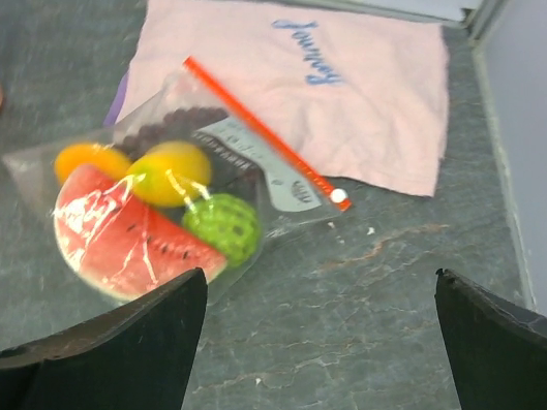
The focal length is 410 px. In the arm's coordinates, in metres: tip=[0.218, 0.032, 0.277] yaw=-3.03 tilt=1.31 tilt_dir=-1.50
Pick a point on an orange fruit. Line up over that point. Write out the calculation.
Orange fruit: pixel (104, 157)
Going straight down, the gripper lands at: (275, 357)
Gap right in the image ~ -0.169 m
Gap up in the image ~ 0.165 m
Image right, in the arm's axes = (cos(yaw), sin(yaw)) = (cos(-3.03), sin(-3.03)) = (-0.994, -0.111)
Image up, in the arm's axes = (-sin(yaw), cos(yaw)) = (0.111, -0.994)
Move = gap right * image right + gap up * image up = -0.169 * (-0.994, -0.111) + 0.165 * (0.111, -0.994) = (0.186, -0.145) m
Target = tip + move = (0.218, 0.032) + (0.186, -0.145) = (0.404, -0.113) m
Length of the move = sqrt(0.186**2 + (-0.145)**2) = 0.236 m
Lined up to begin with (within 0.02 m)? 0.236 >= 0.02, so no
